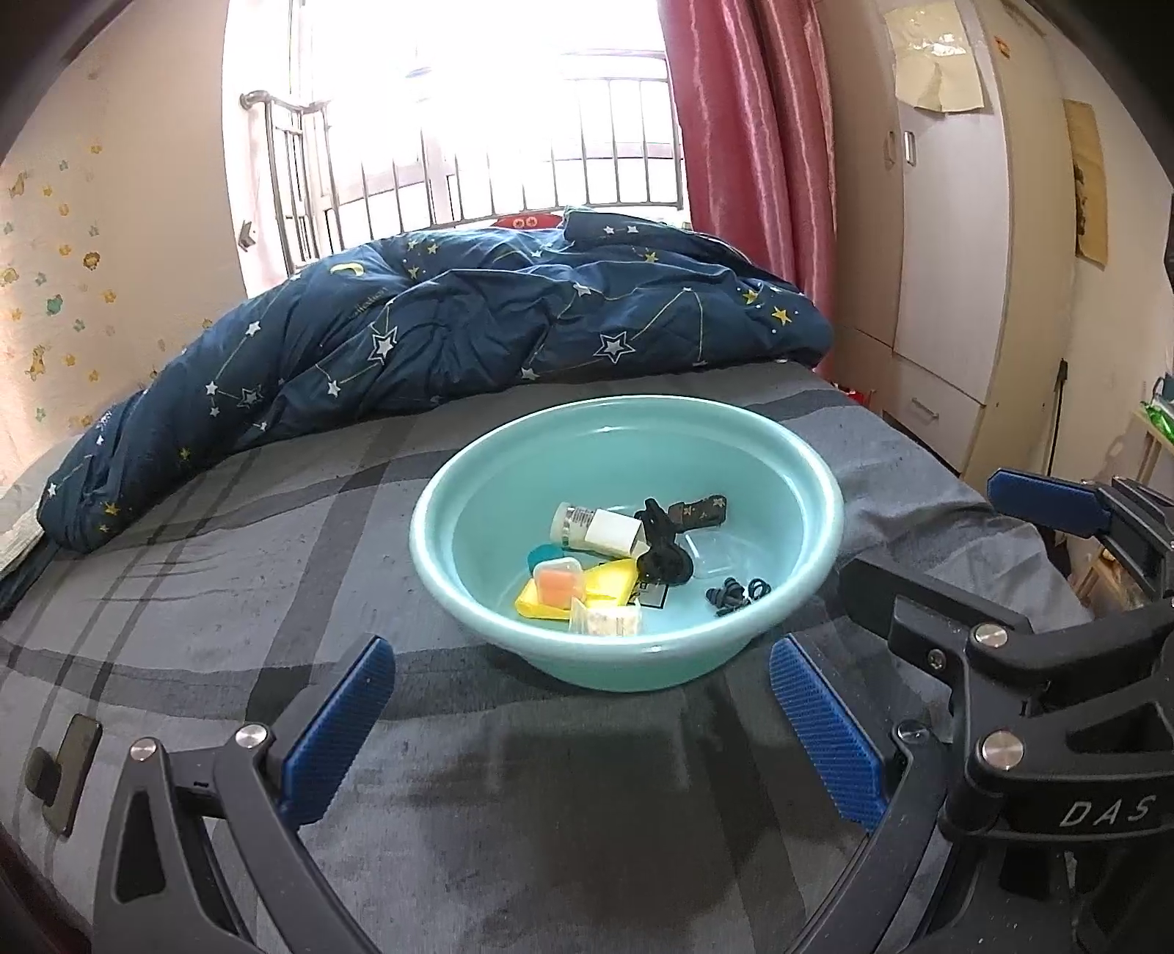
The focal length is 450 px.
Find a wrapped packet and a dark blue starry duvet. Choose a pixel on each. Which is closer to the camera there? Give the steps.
Wrapped packet: pixel (609, 623), depth ≈ 26.8 cm
Dark blue starry duvet: pixel (440, 331), depth ≈ 60.6 cm
Comparison: 26.8 < 60.6
Answer: wrapped packet
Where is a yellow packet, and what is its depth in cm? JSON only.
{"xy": [609, 580], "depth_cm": 32.0}
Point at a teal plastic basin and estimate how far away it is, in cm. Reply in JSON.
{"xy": [513, 469], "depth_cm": 36.2}
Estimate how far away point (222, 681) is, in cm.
27.0
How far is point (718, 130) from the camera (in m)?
0.87
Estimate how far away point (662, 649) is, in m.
0.17
